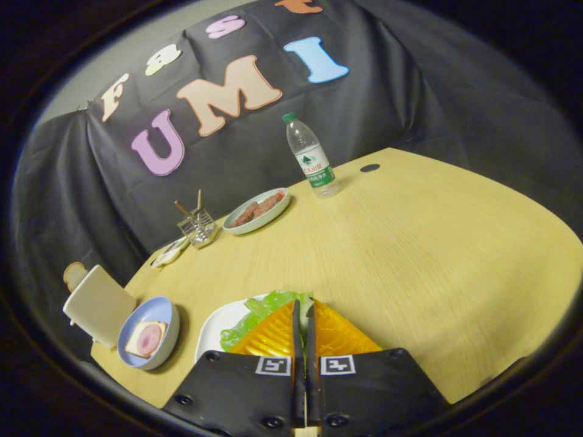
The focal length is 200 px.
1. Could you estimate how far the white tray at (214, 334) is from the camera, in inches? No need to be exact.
roughly 8 in
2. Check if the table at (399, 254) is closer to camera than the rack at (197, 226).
yes
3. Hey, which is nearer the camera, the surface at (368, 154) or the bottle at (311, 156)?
the bottle at (311, 156)
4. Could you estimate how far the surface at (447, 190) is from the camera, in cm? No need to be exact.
roughly 26 cm
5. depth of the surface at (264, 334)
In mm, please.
roughly 94 mm
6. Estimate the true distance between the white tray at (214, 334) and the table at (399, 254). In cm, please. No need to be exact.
roughly 26 cm
